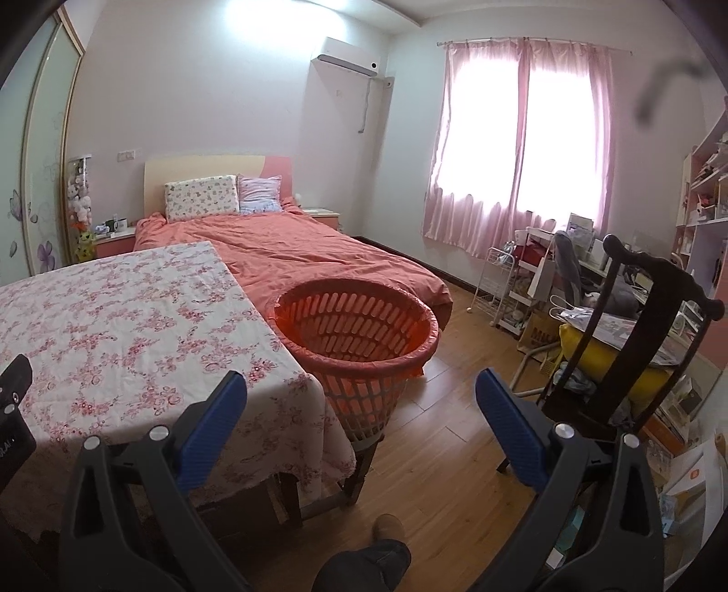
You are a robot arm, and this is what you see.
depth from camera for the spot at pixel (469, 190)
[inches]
~93 inches
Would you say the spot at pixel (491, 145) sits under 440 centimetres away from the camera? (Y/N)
Y
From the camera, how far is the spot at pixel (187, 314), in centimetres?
~35 centimetres
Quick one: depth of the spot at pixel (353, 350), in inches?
~24 inches
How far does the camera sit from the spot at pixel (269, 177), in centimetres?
~245 centimetres
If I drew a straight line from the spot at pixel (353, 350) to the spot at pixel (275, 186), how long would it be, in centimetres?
~238 centimetres
